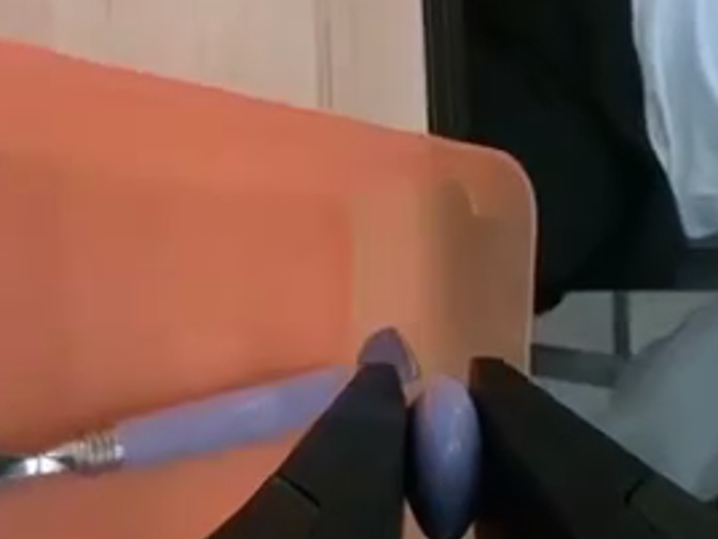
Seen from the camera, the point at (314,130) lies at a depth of 26.5 centimeters.
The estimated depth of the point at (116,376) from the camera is 22.9 centimeters.
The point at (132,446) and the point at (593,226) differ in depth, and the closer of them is the point at (132,446).
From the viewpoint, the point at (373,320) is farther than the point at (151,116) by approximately 5.5 centimeters.
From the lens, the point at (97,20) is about 22.2 centimeters away.
